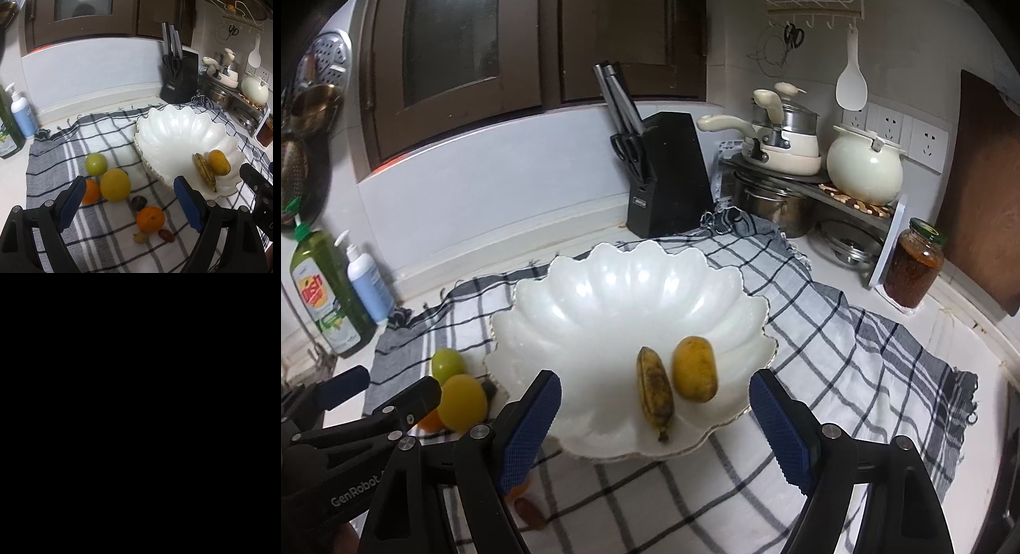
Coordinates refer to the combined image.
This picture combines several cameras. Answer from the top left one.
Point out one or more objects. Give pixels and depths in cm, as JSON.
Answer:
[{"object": "mango", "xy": [218, 163], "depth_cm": 25.6}, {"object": "large yellow fruit", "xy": [115, 184], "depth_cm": 19.8}, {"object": "dark fruit", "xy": [138, 202], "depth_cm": 20.4}, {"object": "spotted banana", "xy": [204, 171], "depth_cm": 24.6}, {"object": "pump bottle", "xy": [22, 113], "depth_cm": 24.8}, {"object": "knife block", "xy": [180, 80], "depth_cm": 43.8}]

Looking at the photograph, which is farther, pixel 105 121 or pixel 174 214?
pixel 105 121

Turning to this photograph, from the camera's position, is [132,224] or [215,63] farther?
[215,63]

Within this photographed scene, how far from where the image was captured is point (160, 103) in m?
0.507

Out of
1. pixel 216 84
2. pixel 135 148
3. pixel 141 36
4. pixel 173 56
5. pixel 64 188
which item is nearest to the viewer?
pixel 64 188

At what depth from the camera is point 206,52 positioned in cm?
53.5

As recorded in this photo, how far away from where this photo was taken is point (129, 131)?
1.200 feet

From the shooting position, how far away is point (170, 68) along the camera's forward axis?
0.428m

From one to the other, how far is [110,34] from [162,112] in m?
0.324

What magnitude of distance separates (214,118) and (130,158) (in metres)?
0.413

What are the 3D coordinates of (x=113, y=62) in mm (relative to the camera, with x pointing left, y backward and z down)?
(77, -386, -253)

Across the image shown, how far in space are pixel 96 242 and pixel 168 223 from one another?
134 mm

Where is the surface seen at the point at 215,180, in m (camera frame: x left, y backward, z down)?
(-0.172, -0.230, 0.092)

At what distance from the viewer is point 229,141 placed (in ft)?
0.978

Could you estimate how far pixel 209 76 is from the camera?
513 millimetres

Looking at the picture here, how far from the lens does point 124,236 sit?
0.559 ft

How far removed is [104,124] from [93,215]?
25.9 cm

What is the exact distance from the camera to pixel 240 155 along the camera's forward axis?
0.249 m
